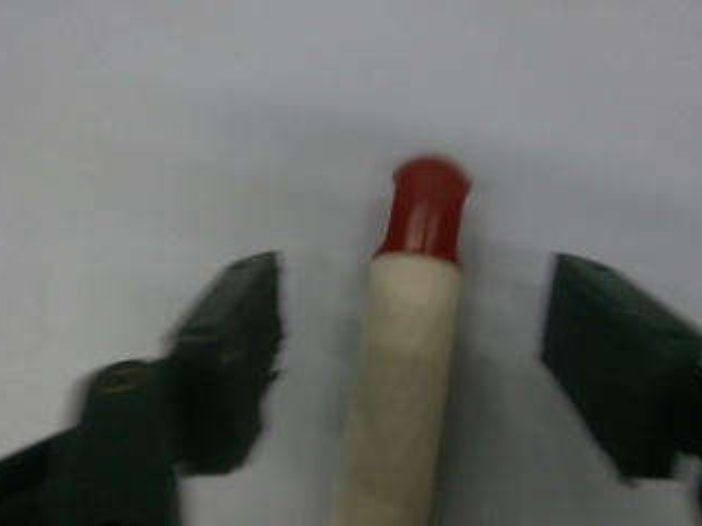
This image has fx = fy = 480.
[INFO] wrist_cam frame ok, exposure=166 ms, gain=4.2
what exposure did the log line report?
166 ms
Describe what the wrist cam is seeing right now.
A cream-coloured rod with a glossy dark red tip lies on a plain pale surface, between two blurry dark gripper fingers.
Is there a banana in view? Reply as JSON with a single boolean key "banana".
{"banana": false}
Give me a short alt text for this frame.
A cream rod with a red end between dark gripper jaws on a pale surface.
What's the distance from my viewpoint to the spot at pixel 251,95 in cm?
16
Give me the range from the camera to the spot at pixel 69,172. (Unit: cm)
15
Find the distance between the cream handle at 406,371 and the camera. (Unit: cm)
11
